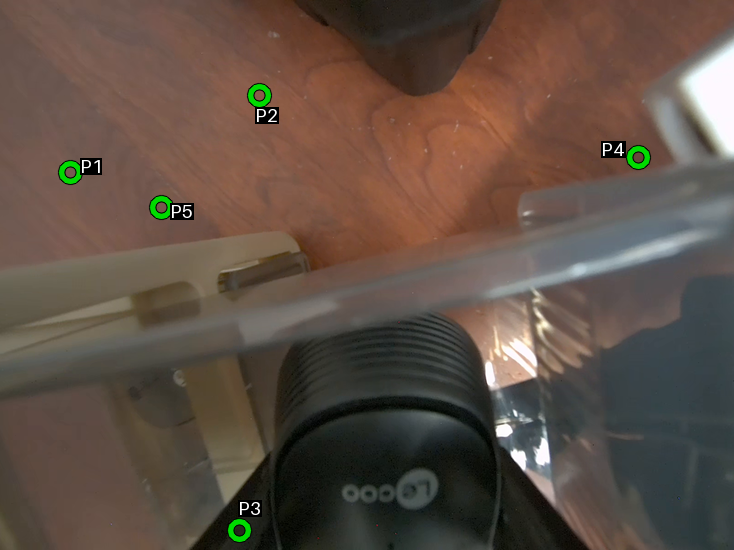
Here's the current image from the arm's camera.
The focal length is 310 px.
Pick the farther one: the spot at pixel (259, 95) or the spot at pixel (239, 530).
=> spot at pixel (259, 95)
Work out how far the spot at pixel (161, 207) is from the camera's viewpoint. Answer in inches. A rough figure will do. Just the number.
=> 8
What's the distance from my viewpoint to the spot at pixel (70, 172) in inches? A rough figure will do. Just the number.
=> 9
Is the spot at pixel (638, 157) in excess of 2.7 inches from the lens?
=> yep
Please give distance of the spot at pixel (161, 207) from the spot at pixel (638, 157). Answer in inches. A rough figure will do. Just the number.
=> 11
